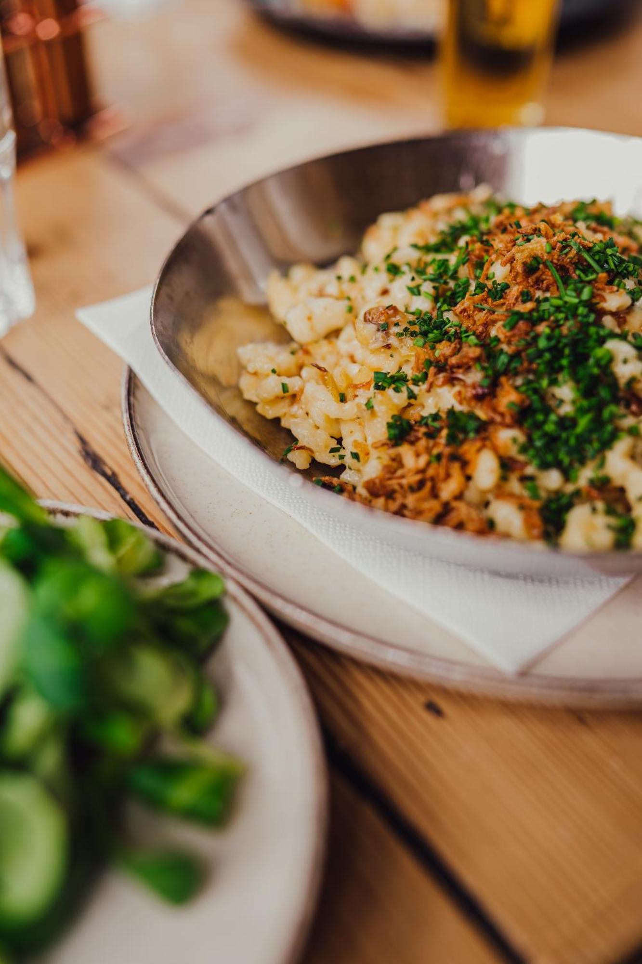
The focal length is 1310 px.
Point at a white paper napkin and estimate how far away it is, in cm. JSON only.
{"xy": [389, 566], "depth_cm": 51.9}
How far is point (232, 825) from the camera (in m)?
0.428
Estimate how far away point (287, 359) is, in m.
0.613
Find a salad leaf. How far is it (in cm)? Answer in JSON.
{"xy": [187, 786], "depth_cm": 41.6}
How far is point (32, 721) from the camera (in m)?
0.413
